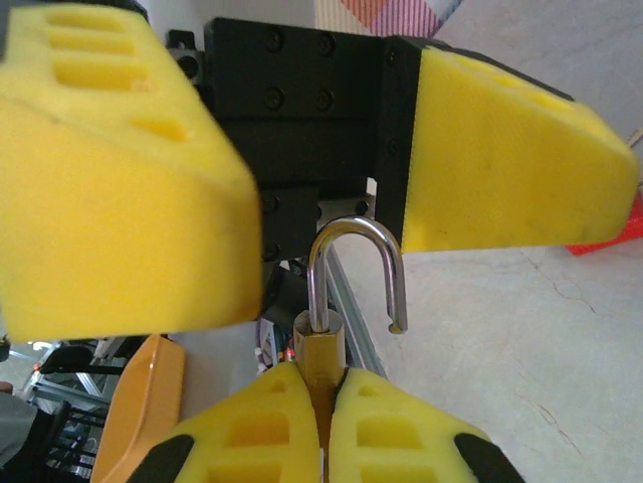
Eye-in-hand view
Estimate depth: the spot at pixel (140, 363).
Looks like 0.744 m.
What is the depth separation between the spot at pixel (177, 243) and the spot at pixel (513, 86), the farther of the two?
Approximately 0.054 m.
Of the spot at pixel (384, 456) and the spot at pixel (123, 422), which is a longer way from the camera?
I'd go with the spot at pixel (123, 422).
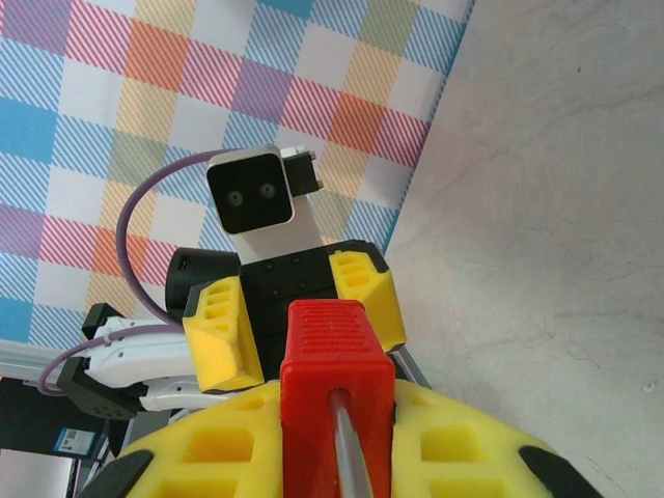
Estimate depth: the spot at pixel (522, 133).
Looks like 0.462 m.
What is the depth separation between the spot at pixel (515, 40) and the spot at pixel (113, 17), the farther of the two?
Approximately 0.111 m.
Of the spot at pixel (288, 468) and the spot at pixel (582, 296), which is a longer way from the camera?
I'd go with the spot at pixel (582, 296).
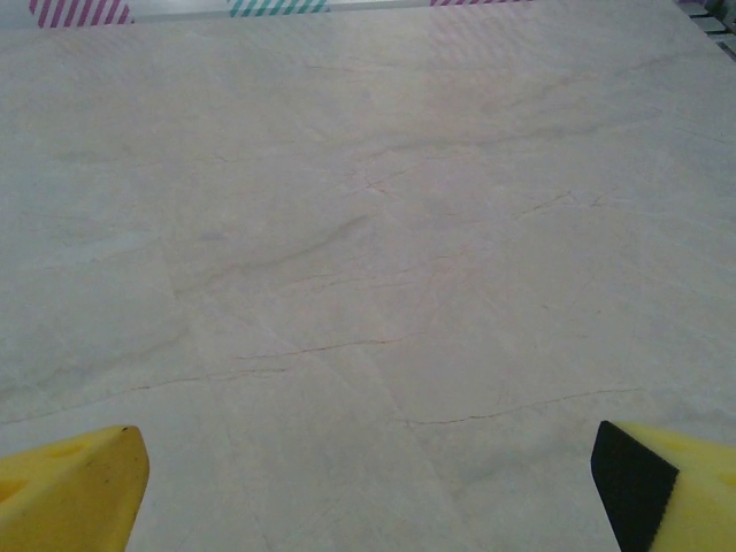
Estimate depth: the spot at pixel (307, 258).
Looks like 0.206 m.
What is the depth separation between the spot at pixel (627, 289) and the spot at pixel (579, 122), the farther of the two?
Approximately 0.074 m.
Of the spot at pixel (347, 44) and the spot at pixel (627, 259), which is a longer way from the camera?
I'd go with the spot at pixel (347, 44).
